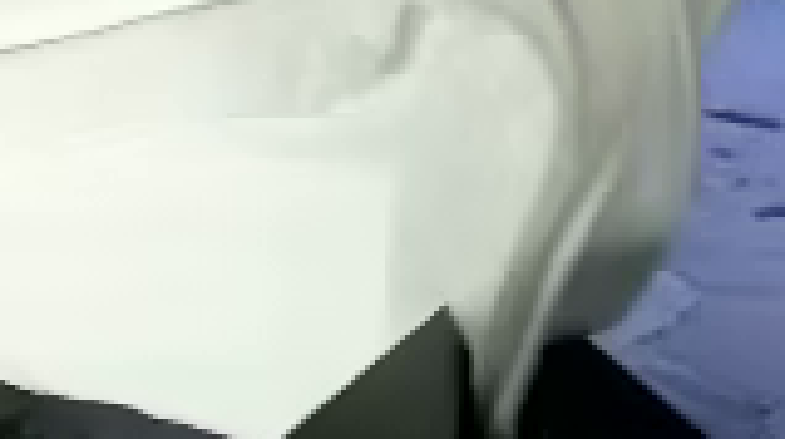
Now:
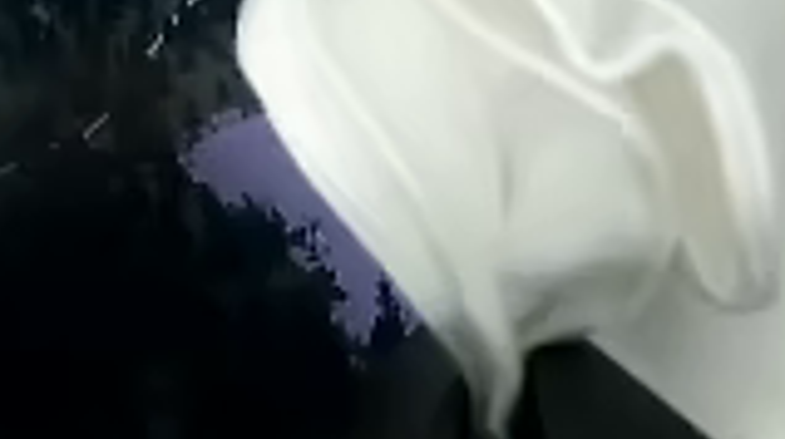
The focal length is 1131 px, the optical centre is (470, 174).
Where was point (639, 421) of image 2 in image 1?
on the gripper
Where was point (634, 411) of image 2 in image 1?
on the gripper
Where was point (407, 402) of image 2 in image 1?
on the gripper
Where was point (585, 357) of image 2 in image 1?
on the gripper
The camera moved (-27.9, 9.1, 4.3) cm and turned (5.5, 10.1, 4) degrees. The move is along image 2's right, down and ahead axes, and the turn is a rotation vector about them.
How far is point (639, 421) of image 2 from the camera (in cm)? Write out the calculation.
Match in image 1: it moves with the camera, so can't triangulate
Estimated depth ≈ 12.1 cm
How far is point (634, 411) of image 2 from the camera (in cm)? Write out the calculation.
Match in image 1: it moves with the camera, so can't triangulate
Estimated depth ≈ 12.3 cm
